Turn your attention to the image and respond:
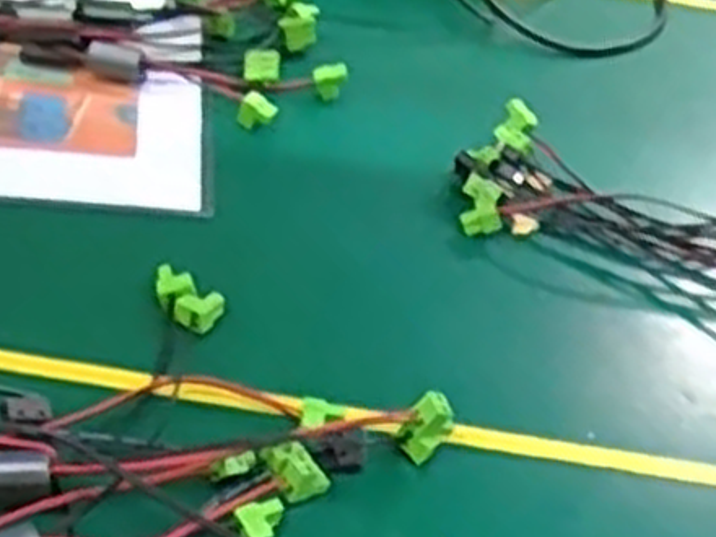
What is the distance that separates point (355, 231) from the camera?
0.62 m

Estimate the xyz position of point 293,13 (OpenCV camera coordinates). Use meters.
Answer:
(-0.039, -0.155, 0.765)

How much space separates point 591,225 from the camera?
0.65 meters

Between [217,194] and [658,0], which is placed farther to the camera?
[658,0]

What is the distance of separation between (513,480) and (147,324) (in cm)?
17.2

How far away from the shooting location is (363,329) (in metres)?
0.59

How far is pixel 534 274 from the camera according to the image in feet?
2.09

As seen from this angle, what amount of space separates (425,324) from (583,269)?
9.6 centimetres

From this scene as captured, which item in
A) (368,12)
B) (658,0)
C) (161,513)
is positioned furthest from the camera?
(658,0)

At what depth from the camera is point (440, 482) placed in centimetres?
51.8

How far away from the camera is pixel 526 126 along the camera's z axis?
71.1 centimetres

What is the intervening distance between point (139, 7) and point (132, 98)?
2.56 inches

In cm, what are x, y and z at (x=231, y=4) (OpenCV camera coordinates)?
(-7.7, -16.2, 76.8)

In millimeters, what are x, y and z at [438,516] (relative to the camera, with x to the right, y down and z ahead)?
(31, 97, 506)

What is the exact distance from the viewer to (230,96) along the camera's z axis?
710mm

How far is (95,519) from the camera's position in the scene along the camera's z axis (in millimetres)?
455

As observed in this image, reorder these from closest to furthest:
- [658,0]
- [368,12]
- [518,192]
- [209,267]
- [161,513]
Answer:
[161,513]
[209,267]
[518,192]
[368,12]
[658,0]

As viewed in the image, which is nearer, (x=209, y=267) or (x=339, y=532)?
(x=339, y=532)

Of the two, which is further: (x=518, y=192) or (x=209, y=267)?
(x=518, y=192)

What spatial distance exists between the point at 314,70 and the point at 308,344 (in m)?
0.22

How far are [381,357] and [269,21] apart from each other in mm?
274

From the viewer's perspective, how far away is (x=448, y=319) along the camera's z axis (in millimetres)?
603

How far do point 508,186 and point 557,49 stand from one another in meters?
0.21
